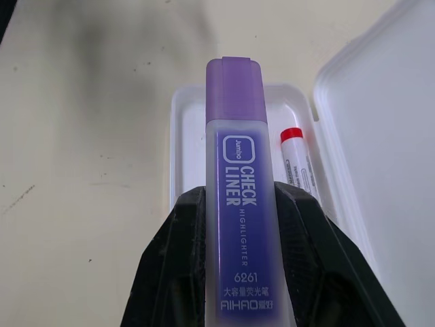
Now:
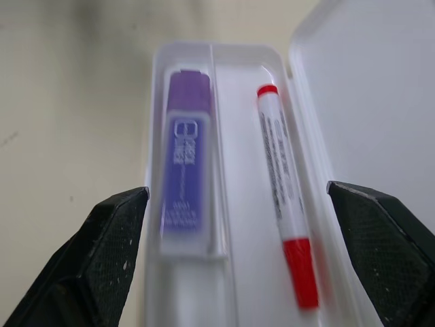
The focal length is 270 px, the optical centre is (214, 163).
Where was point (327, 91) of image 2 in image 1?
[360, 142]
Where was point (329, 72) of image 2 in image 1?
[362, 122]
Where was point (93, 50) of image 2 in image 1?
[106, 91]
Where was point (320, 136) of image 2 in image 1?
[353, 191]
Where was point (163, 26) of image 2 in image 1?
[178, 62]
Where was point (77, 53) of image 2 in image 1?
[89, 95]
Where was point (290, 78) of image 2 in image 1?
[316, 120]
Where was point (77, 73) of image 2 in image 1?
[90, 119]
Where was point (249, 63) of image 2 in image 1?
[270, 101]
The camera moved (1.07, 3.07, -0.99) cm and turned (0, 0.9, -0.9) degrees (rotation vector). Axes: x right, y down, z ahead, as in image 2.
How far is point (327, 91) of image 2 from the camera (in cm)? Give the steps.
Same point in image 1: (360, 142)
Lens distortion: small
Corrected for the turn = (360, 142) rotated by (0, -0.9, 0.9) degrees = (355, 144)
Shift in y = 144 − 91 = 53 px
Pixels from centre = 144 − 163 = -19 px
Depth = (focal length × move down − pixels from centre × move ahead) / shift = (270 × 3.07 − (-19) × (-0.99)) / 53 = (828.9 − 18.81) / 53 = 810.09 / 53 = 15.3 cm
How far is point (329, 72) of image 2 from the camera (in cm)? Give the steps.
Same point in image 1: (362, 122)
Lens distortion: small
Corrected for the turn = (362, 122) rotated by (0, -0.9, 0.9) degrees = (357, 125)
Shift in y = 125 − 72 = 53 px
Pixels from centre = 125 − 163 = -38 px
Depth = (focal length × move down − pixels from centre × move ahead) / shift = (270 × 3.07 − (-38) × (-0.99)) / 53 = (828.9 − 37.62) / 53 = 791.28 / 53 = 14.9 cm
